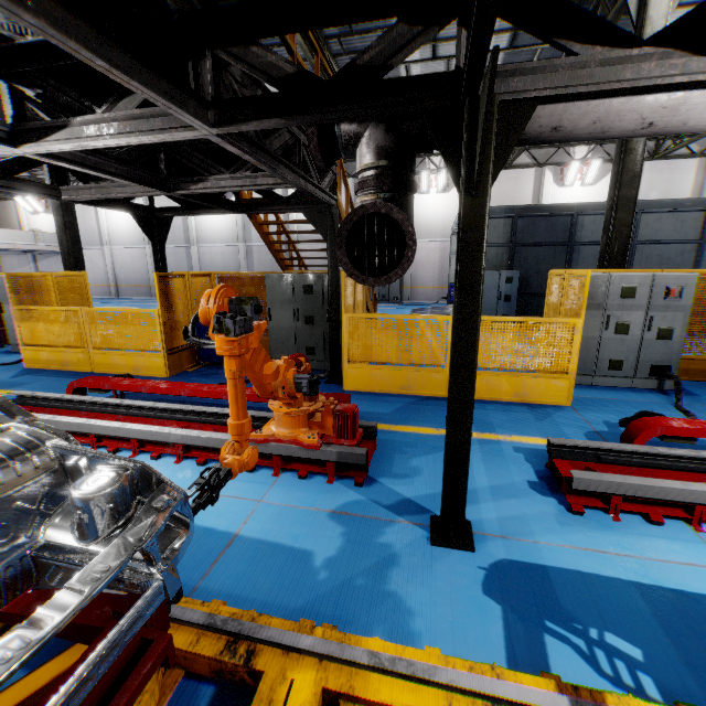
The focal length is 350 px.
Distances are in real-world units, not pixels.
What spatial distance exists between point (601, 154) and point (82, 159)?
25.1 metres

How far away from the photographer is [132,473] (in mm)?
2262

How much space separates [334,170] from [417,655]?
21.8ft

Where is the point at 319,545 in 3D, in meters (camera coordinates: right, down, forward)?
(-0.29, 1.65, 3.03)

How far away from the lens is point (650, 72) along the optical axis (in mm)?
2174

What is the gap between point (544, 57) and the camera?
11930 mm

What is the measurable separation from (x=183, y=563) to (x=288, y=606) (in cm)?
99

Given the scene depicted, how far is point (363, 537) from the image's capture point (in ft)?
10.2

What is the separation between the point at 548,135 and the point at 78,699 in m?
4.09

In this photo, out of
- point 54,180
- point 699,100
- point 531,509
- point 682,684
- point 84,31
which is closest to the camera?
point 84,31

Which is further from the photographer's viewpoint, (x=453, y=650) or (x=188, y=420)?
(x=188, y=420)

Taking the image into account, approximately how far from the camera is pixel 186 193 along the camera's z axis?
5191 millimetres

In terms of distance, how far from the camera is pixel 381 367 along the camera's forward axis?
6.64 meters

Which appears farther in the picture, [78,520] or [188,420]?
[188,420]

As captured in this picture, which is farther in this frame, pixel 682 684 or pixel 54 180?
pixel 54 180

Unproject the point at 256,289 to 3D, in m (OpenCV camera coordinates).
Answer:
(-2.46, -1.62, 9.01)

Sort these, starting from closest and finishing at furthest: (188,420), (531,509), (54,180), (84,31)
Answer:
1. (84,31)
2. (531,509)
3. (188,420)
4. (54,180)

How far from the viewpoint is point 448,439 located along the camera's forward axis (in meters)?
2.86

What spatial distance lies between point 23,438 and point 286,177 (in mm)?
3648

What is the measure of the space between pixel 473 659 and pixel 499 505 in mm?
1593

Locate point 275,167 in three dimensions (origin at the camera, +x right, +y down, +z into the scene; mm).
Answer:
(-907, -2168, 4117)

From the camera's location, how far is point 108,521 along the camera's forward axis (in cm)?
208

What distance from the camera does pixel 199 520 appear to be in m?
3.35
